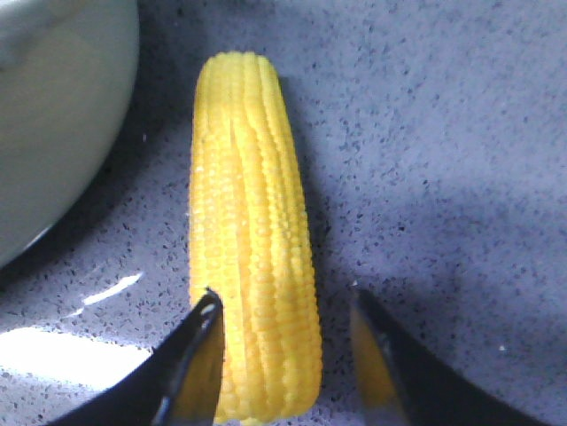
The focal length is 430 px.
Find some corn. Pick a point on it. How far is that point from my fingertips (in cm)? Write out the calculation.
Where the fingertips would meet: at (289, 321), depth ≈ 11.7 cm
Corn: at (249, 232), depth ≈ 16.3 cm
Ahead = object depth - fingertip depth = 16.3 - 11.7 = 4.6 cm
Right of the fingertips ≈ -1.5 cm
Down from the fingertips ≈ -2.1 cm
Total distance = √(ahead² + right² + down²) = √(4.6² + (-1.5)² + (-2.1)²) = 5.3 cm
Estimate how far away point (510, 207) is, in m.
0.209
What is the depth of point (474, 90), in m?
0.225
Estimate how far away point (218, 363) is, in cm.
10.2
